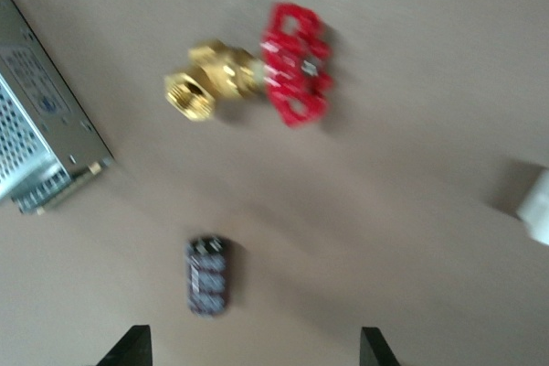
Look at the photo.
1. After rotating the image a quarter turn to the right, would the dark electrolytic capacitor sit above or below the valve handle?
Above.
2. If the gripper always grabs whichever remaining object is closest to the camera, would it grab the valve handle later than the dark electrolytic capacitor?
No.
3. Turn the image a quarter turn anticlockwise: which of the valve handle or the dark electrolytic capacitor is then nearer the right-hand edge?
The dark electrolytic capacitor.
4. In image coordinates where x increases rightward, what sign, negative or positive, does the horizontal displacement from the valve handle to the dark electrolytic capacitor have?
Negative.
